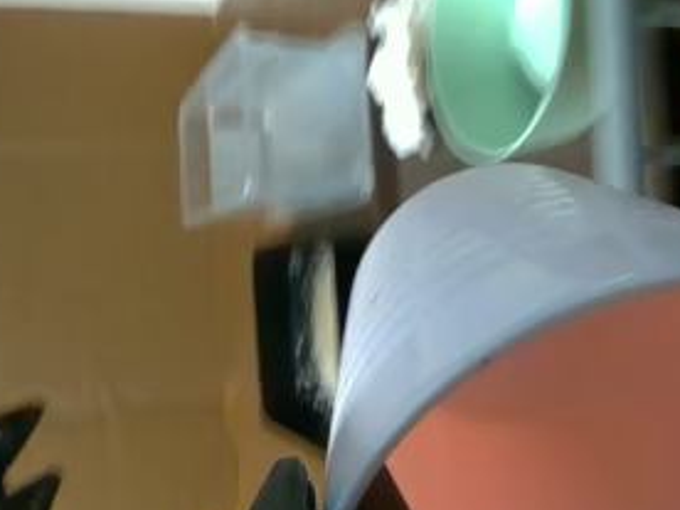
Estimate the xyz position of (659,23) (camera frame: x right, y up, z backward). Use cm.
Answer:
(8.4, 6.1, -21.0)

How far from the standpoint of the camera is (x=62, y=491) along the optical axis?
1147 mm

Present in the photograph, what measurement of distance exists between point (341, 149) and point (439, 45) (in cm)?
24.7

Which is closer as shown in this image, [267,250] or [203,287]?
[267,250]

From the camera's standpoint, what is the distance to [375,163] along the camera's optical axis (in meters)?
0.624

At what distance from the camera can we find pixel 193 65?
1.240 meters

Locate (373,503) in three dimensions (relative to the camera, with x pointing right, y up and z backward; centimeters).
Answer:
(0.3, -2.4, -7.9)

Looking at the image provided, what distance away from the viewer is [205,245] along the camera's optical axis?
123.4cm

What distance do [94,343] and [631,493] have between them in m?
1.123

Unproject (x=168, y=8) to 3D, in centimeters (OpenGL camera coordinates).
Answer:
(-26.7, 38.5, -122.7)

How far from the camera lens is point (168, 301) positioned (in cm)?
121.2

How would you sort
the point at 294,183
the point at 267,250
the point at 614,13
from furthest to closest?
1. the point at 267,250
2. the point at 294,183
3. the point at 614,13

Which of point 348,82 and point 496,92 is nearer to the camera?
point 496,92

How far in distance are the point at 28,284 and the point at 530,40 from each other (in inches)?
36.67

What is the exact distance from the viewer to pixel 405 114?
20.79 inches

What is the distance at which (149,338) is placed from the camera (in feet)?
3.934

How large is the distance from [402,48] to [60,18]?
84.6 centimetres

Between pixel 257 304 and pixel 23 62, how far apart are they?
1.913 feet

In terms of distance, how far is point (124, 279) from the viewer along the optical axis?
1190 millimetres

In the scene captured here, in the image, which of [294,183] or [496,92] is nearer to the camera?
[496,92]

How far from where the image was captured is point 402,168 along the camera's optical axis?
0.575 meters

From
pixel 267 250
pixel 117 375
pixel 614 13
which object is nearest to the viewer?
pixel 614 13
